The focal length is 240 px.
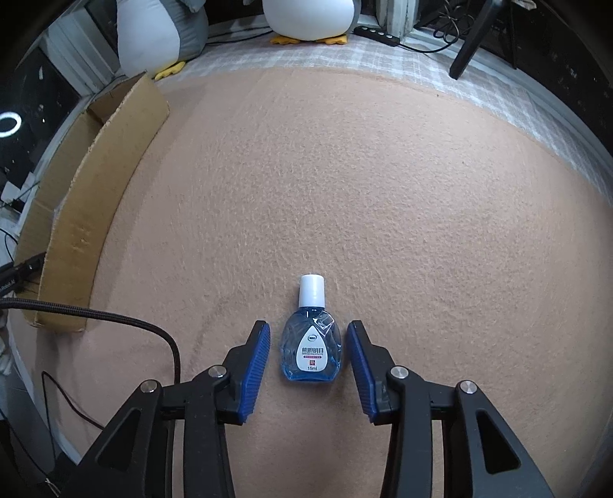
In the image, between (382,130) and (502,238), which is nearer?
(502,238)

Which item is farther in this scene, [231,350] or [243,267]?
[243,267]

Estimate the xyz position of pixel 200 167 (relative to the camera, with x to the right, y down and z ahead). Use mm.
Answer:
(-86, -80, 165)

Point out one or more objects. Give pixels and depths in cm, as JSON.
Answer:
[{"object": "eye-drop bottle", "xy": [311, 347], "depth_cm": 10.9}, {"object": "felt mat", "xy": [383, 190], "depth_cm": 14.3}]

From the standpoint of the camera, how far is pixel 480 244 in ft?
0.420

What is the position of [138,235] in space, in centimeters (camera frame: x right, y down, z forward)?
(-13.9, -2.6, 15.8)

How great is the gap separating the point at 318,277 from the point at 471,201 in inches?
4.90

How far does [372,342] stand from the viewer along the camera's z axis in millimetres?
123

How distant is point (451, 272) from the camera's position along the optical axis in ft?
0.414

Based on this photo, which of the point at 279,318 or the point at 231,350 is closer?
the point at 231,350

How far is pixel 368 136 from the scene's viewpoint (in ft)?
0.510

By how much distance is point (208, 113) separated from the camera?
183mm

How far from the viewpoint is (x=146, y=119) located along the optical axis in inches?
6.35

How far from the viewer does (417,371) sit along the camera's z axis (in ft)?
0.377

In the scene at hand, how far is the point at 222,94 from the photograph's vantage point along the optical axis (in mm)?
190

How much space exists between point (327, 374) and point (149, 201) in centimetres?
19.0

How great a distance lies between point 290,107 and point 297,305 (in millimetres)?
165

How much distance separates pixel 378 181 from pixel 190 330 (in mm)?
157
